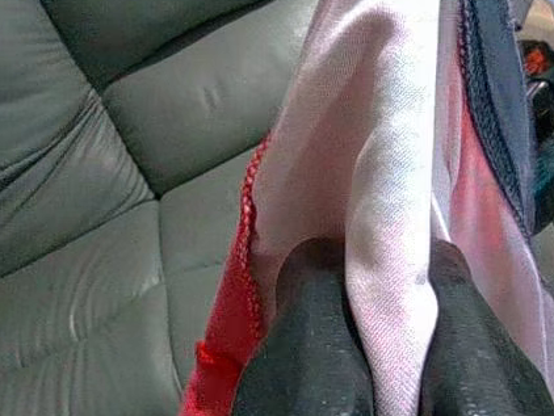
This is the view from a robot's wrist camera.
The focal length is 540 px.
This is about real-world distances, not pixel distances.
[INFO] Distance (the spot at [38, 54], the spot at [97, 29]): 10.4 centimetres
[INFO] Distance (the spot at [229, 89], the spot at [305, 246]): 91.8 centimetres
[INFO] Distance (the spot at [477, 326], the spot at [464, 408]): 1.2 centimetres
